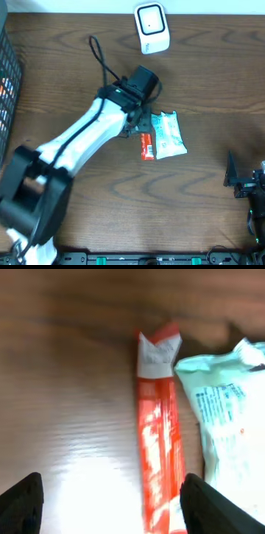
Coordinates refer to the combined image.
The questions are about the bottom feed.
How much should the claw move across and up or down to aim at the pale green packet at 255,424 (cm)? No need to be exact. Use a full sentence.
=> Aligning the claw with the pale green packet at 255,424 in the tool frame takes 8 cm right and 0 cm up.
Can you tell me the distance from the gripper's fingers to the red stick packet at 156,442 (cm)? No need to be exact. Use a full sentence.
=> The distance from the fingertips to the red stick packet at 156,442 is 6 cm.
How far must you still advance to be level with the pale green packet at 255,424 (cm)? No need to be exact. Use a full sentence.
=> In the gripper's forward direction, the gap from the tips to the pale green packet at 255,424 measures 4 cm.
